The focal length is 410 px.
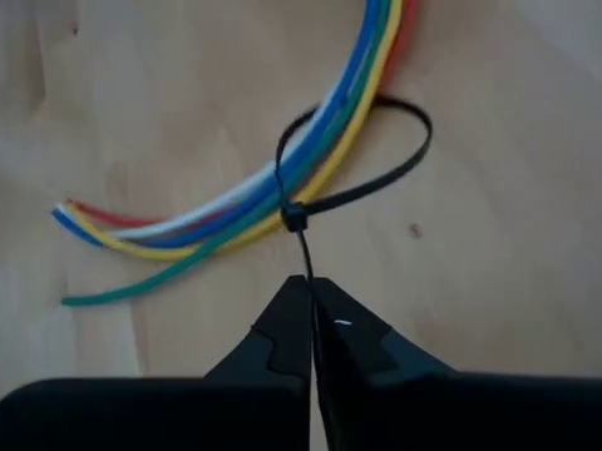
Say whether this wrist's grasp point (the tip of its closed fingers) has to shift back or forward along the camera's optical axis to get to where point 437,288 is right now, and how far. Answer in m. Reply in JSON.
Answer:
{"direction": "forward", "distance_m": 0.045}

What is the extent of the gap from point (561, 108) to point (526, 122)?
0.012m

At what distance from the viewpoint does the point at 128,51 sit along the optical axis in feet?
0.844

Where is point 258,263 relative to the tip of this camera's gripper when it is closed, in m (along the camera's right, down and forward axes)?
(-0.020, -0.002, 0.074)

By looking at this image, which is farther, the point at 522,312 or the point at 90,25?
the point at 90,25

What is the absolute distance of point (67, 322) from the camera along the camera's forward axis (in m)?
0.223

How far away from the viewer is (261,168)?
0.640 ft

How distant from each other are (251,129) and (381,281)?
0.098 m

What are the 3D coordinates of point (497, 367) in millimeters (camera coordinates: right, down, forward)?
(65, 48, 142)

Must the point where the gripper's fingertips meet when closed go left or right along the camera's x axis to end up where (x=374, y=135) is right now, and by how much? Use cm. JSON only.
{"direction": "right", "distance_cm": 3.0}

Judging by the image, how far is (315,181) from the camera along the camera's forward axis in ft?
0.586

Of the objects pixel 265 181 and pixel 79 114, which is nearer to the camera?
pixel 265 181

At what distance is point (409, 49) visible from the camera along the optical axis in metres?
0.181

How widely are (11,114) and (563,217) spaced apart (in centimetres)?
36.0

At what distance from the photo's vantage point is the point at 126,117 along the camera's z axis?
0.243 m

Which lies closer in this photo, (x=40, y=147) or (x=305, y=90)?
(x=305, y=90)

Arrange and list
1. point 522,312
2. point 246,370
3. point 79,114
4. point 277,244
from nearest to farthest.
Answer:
1. point 246,370
2. point 522,312
3. point 277,244
4. point 79,114

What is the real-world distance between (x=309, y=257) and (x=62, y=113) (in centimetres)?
21.8

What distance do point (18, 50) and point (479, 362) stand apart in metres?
0.394

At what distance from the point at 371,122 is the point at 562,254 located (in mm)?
87

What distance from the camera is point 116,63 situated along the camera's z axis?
0.260 m

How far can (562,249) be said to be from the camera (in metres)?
0.143

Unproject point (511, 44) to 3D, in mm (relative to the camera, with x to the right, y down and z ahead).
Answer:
(82, -71, 166)

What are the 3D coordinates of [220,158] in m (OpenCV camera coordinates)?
(-0.042, -0.034, 0.207)

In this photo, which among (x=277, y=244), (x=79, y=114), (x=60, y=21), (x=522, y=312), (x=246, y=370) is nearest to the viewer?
(x=246, y=370)

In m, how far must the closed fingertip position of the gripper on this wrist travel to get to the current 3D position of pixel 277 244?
0.075

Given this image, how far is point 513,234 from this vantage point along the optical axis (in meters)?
0.149
